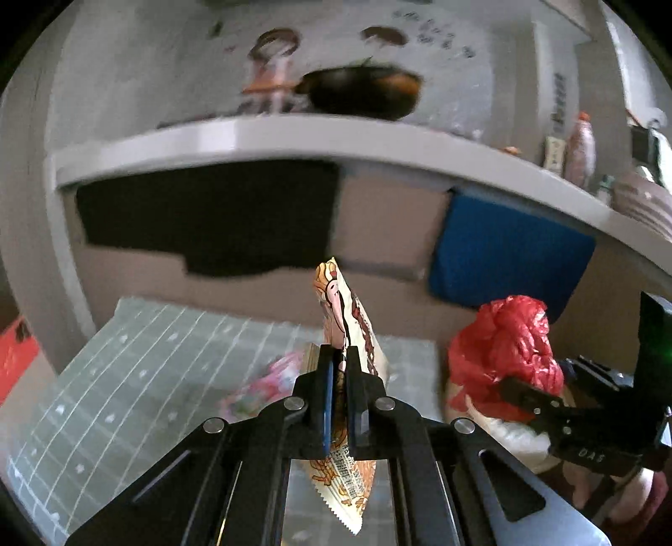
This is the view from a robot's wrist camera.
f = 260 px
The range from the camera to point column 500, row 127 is 27.6 in.
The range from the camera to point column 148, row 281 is 18.3 in.
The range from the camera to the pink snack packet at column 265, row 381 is 12.0 in.
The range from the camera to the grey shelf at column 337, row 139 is 11.9 in.
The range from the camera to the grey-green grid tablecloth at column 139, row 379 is 11.3 in.
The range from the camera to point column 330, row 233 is 15.1 in.
